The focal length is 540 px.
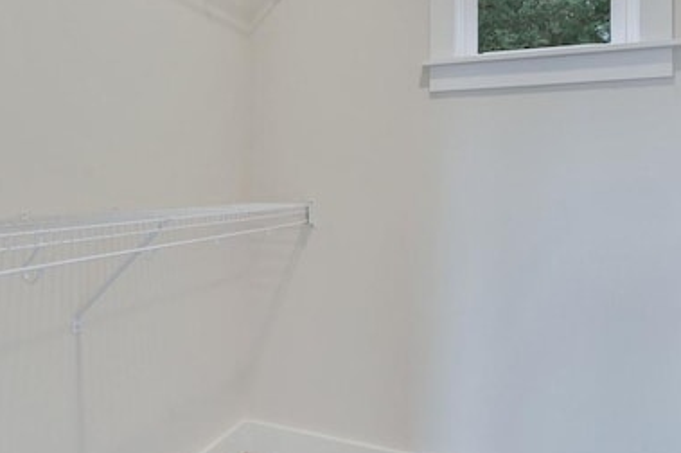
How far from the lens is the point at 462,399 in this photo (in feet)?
5.86

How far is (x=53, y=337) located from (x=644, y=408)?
1570 mm

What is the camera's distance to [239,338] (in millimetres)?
2013

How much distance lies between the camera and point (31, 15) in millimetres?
1142

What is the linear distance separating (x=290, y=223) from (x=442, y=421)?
0.82 m

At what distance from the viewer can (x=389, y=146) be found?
70.8 inches

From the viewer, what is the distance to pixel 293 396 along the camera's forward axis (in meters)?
2.02

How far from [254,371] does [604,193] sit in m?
1.35

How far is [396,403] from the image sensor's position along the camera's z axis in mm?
1876

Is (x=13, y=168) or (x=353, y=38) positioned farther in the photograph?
(x=353, y=38)

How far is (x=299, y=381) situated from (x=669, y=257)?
1257mm

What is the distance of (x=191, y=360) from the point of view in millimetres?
1762

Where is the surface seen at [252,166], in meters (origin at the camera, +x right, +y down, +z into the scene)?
(-0.33, -0.23, 2.00)

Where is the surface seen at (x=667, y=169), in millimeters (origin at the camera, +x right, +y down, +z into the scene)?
(907, -161, 1496)

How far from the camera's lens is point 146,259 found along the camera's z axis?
154cm

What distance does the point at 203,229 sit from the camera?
5.85 feet

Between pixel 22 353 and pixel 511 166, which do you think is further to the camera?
pixel 511 166

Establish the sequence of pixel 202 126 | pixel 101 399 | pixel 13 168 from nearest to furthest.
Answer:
pixel 13 168
pixel 101 399
pixel 202 126

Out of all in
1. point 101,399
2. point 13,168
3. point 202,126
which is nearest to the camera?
point 13,168

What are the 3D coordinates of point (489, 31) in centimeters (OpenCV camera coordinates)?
(49, -64, 171)

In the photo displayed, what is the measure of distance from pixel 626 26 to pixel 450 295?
38.3 inches

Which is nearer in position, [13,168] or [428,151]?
[13,168]

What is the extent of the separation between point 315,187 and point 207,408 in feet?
2.70
